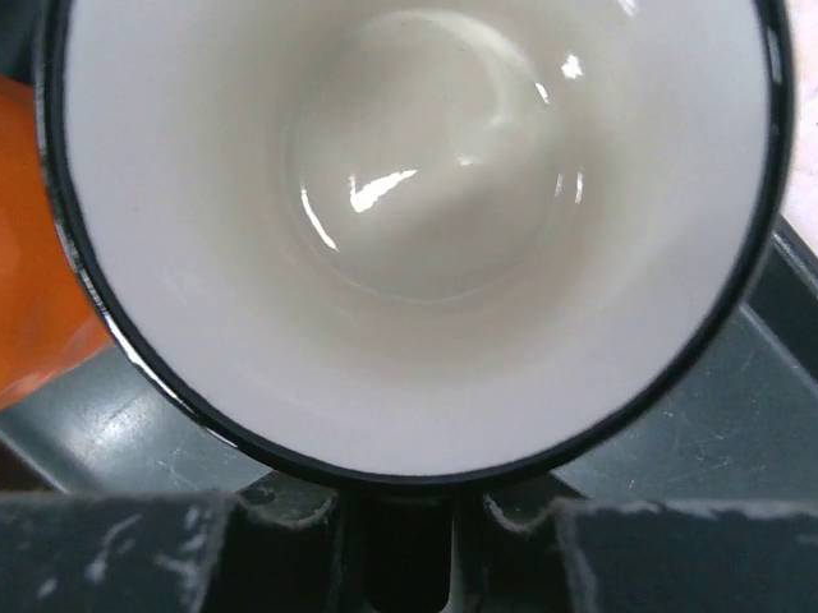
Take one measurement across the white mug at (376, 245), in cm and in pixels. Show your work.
Physical size: about 9.0 cm
Edges: (65, 245), (763, 245)
Size in the image = 763 - 65 = 698 px
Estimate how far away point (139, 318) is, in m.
0.075
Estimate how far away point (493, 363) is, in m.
0.090
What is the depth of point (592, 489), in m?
0.179
